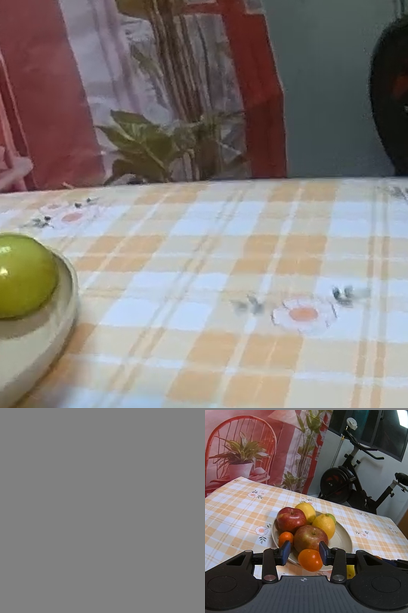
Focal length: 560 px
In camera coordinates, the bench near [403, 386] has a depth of 20.7 cm.
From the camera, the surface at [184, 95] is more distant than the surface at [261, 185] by 50.0 cm.
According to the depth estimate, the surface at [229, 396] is 21.7 cm from the camera.
